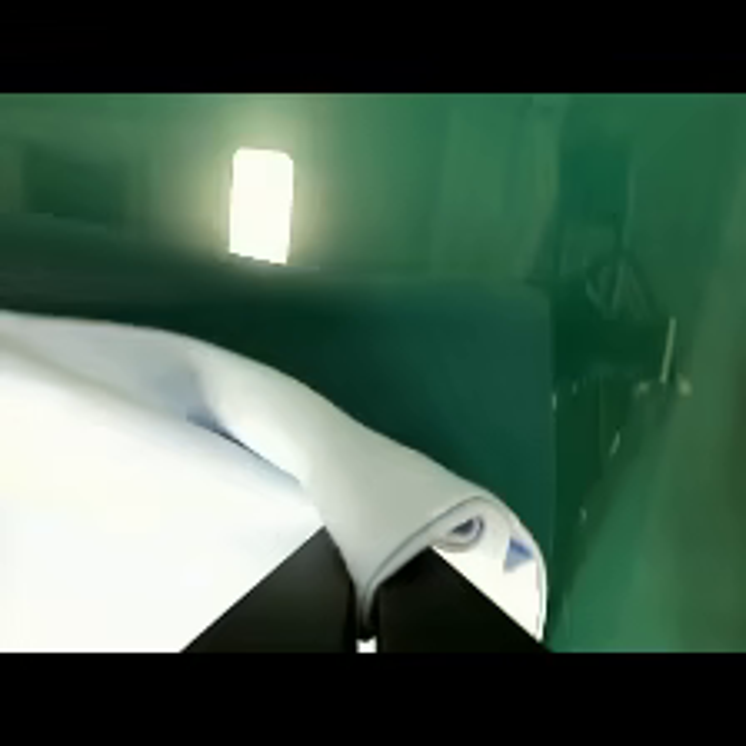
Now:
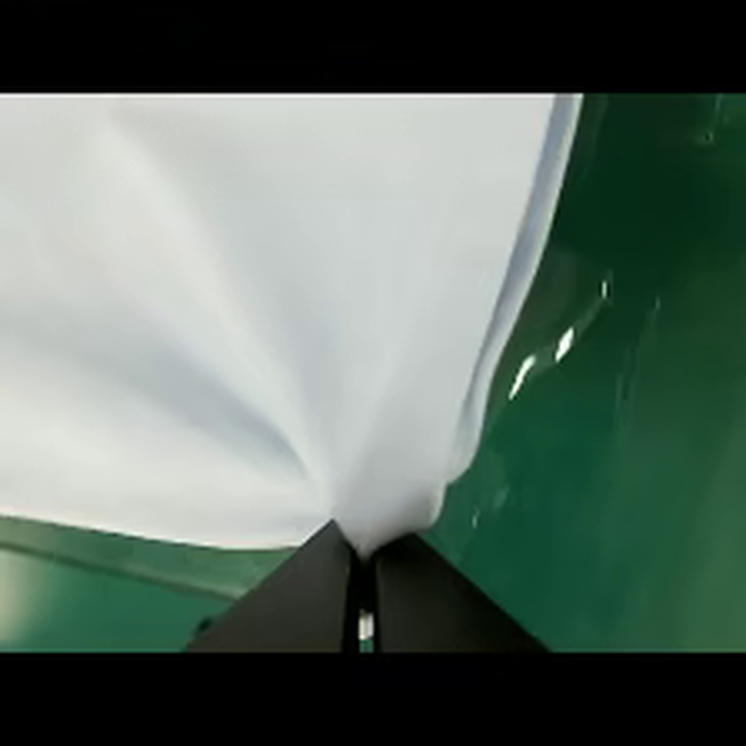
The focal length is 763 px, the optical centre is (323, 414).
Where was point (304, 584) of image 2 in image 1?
on the gripper
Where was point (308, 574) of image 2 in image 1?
on the gripper
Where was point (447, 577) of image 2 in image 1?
on the gripper
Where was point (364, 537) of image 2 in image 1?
on the gripper
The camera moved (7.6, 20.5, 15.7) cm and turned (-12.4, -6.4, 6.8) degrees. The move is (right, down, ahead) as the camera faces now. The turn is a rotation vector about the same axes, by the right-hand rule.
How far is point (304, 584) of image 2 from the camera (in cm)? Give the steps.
Match in image 1: it moves with the camera, so can't triangulate
Depth ≈ 12.4 cm
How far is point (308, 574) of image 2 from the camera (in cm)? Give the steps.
Match in image 1: it moves with the camera, so can't triangulate
Depth ≈ 13.1 cm
